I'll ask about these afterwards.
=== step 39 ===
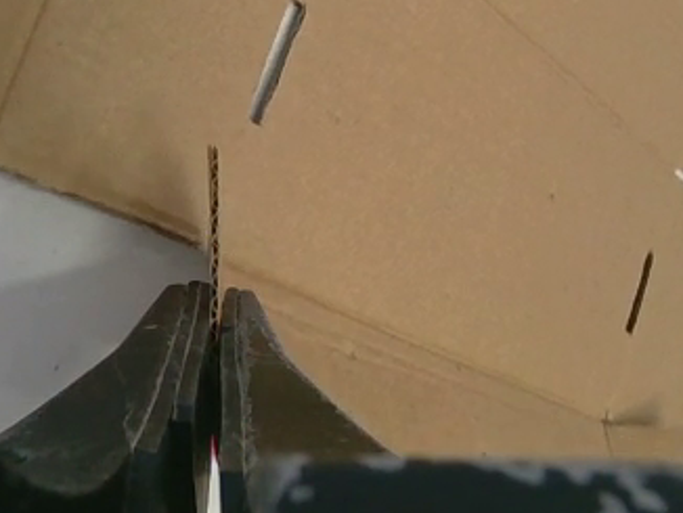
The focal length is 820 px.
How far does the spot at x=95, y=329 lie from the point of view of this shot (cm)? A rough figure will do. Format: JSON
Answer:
{"value_cm": 17}
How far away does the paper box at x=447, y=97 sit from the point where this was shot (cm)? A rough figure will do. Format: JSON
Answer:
{"value_cm": 22}
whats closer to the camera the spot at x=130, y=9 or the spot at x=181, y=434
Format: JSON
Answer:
{"value": "spot at x=181, y=434"}
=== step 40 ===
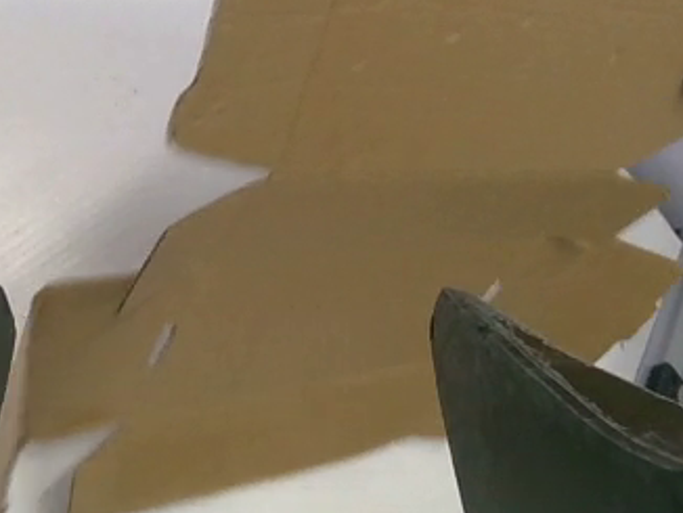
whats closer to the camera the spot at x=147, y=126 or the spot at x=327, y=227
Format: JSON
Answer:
{"value": "spot at x=327, y=227"}
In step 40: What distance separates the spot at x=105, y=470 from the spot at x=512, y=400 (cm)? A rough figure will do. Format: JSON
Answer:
{"value_cm": 25}
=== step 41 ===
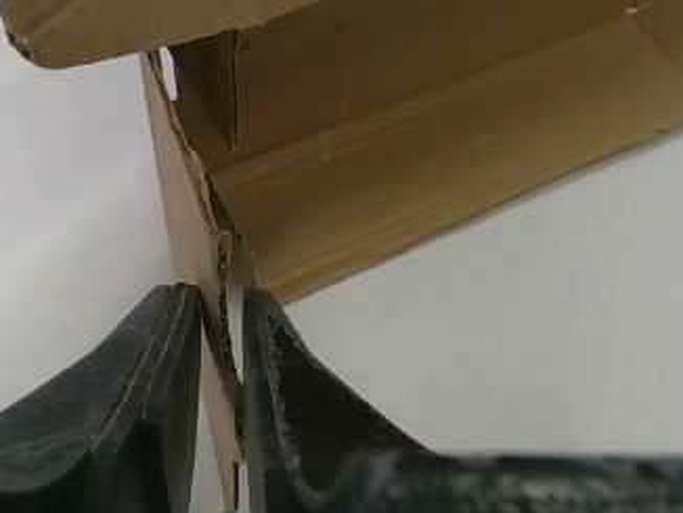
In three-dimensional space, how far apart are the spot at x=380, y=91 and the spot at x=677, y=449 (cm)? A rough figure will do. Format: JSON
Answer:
{"value_cm": 13}
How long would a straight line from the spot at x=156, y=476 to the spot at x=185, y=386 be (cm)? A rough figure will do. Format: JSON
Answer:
{"value_cm": 3}
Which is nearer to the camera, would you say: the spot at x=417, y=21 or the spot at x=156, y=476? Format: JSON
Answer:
{"value": "spot at x=156, y=476"}
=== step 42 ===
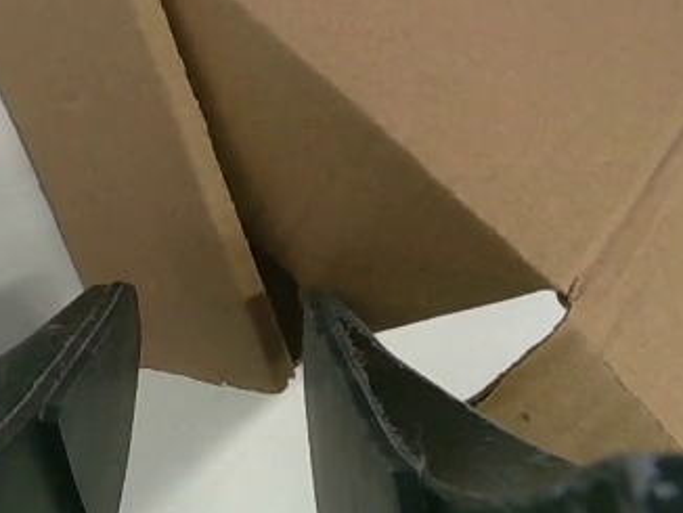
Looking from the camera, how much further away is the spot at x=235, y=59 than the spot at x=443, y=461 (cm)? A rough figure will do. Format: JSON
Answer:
{"value_cm": 5}
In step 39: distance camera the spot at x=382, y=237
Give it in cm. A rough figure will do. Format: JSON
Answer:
{"value_cm": 21}
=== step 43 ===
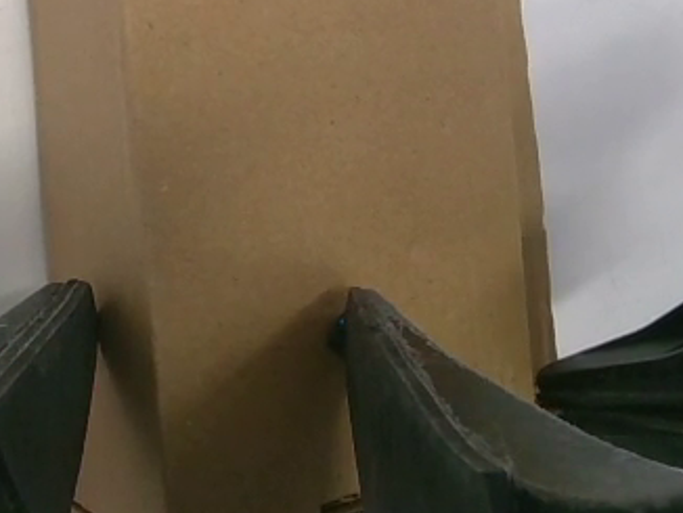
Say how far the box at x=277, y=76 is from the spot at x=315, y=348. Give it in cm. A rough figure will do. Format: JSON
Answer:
{"value_cm": 5}
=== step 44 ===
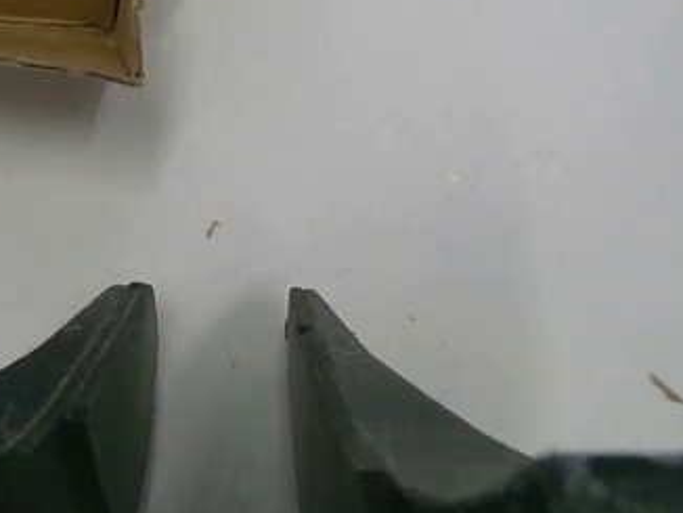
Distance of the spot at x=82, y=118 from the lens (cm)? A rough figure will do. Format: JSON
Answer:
{"value_cm": 17}
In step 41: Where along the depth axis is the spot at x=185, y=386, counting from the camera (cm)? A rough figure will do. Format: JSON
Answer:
{"value_cm": 13}
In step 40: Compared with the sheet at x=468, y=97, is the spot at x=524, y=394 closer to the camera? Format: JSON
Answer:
{"value": true}
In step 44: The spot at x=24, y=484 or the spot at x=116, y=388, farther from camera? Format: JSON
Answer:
{"value": "spot at x=116, y=388"}
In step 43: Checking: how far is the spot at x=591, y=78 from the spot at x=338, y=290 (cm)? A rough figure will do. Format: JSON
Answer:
{"value_cm": 17}
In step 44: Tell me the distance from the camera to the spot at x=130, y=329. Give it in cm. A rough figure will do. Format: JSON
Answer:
{"value_cm": 12}
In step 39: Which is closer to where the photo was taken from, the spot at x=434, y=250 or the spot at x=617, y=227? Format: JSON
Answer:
{"value": "spot at x=434, y=250"}
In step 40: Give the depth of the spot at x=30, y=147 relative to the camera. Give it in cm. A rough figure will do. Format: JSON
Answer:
{"value_cm": 38}
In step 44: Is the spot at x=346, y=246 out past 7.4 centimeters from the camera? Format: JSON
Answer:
{"value": true}
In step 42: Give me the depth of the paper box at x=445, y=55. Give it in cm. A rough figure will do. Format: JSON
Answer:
{"value_cm": 13}
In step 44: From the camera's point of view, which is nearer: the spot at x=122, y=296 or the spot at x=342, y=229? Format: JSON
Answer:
{"value": "spot at x=122, y=296"}
